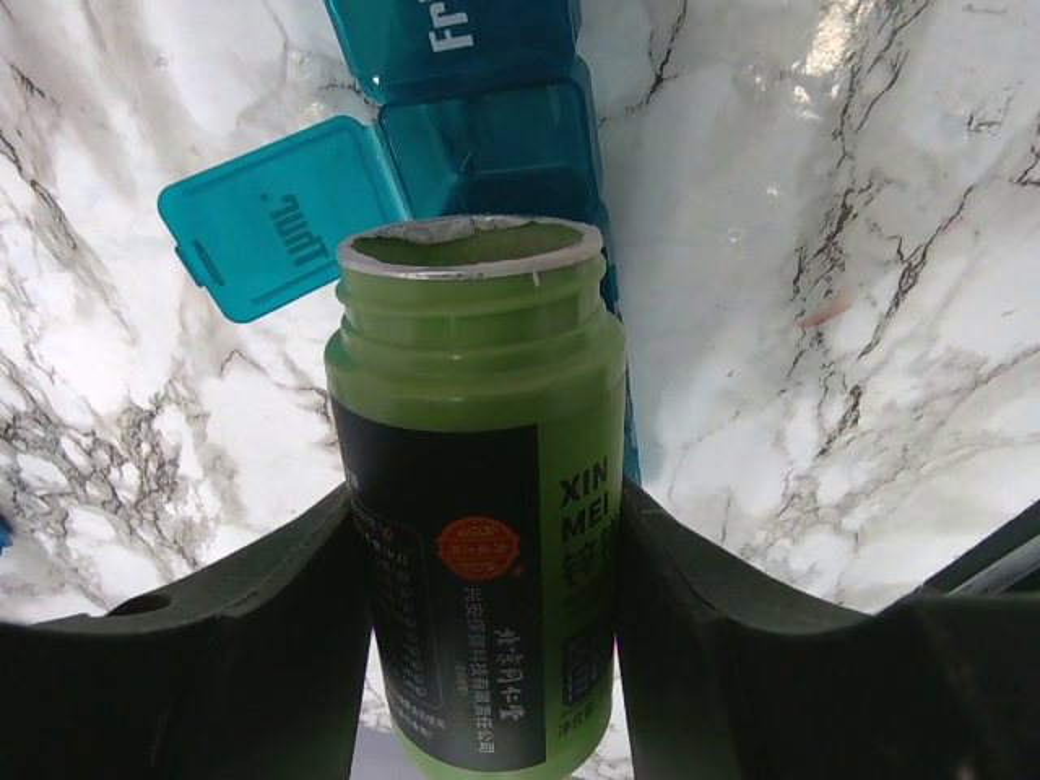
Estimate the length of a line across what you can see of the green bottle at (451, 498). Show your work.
Actual size ~ 4.4 cm
Edges: (351, 498), (619, 498)
Size in the image = 619 - 351 = 268 px
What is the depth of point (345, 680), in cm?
9.9
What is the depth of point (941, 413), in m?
0.171
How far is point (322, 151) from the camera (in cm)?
11.4
